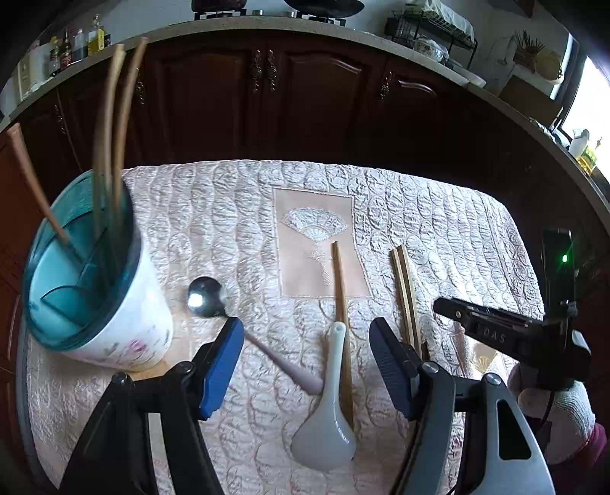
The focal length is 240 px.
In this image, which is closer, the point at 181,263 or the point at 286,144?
the point at 181,263

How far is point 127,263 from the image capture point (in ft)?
0.339

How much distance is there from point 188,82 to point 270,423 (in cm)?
87.1

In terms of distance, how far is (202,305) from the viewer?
0.206 meters

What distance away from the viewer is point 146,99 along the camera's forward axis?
510 mm

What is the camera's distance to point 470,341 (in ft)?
0.754

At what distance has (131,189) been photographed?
0.230m

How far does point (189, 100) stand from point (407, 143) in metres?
0.879

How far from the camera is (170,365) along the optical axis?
17.9 cm

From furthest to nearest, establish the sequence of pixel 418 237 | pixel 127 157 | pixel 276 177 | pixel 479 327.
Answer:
pixel 127 157
pixel 418 237
pixel 276 177
pixel 479 327

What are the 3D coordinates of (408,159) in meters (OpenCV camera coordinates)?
(0.479, -0.468, 0.924)

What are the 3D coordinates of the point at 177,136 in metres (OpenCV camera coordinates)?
(-0.464, -0.458, 0.676)

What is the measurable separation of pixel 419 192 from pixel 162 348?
14.94 inches

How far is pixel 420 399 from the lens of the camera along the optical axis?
0.211 ft

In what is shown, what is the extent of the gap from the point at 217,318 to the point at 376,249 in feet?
0.678

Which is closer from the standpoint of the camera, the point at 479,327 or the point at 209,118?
the point at 479,327

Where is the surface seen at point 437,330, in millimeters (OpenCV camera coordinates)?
(158, 82, 239)

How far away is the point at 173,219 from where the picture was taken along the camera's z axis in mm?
246

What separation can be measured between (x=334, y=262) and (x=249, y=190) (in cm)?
13.4

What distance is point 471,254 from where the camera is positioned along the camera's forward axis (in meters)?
0.315

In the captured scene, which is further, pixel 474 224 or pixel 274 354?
pixel 474 224

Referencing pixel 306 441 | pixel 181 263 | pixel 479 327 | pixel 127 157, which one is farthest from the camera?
pixel 127 157

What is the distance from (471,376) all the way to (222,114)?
0.927 meters
